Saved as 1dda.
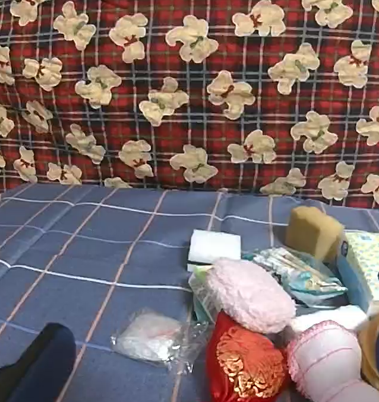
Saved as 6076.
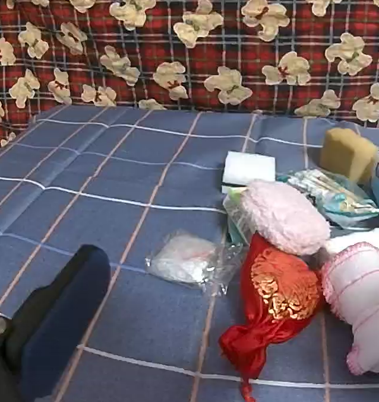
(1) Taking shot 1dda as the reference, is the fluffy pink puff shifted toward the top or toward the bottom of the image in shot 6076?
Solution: toward the top
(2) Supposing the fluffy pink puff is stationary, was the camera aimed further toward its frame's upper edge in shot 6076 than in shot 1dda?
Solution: no
